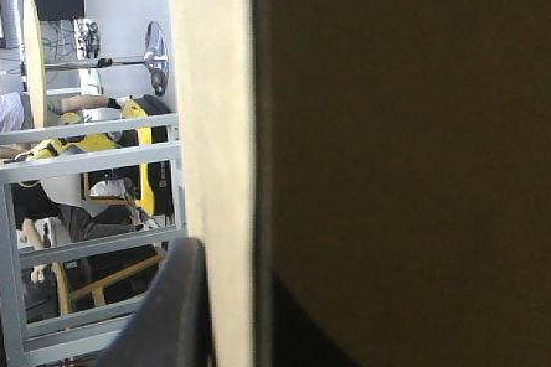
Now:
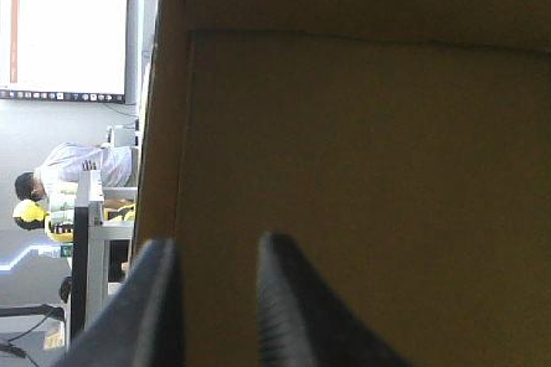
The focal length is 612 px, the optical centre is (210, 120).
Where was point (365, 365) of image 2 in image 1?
on the gripper
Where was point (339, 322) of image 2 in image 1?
on the gripper
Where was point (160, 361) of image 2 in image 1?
on the gripper
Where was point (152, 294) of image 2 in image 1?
on the gripper
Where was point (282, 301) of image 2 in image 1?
on the gripper
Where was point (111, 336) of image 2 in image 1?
on the gripper
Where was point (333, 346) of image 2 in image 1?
on the gripper
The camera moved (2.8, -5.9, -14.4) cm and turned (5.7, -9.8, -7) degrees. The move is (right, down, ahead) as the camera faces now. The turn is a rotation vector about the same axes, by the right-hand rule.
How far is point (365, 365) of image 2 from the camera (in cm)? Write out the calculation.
Match in image 1: it moves with the camera, so can't triangulate
Depth by eye ≈ 7.4 cm
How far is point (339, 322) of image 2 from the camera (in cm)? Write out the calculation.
Match in image 1: it moves with the camera, so can't triangulate
Depth by eye ≈ 8.4 cm
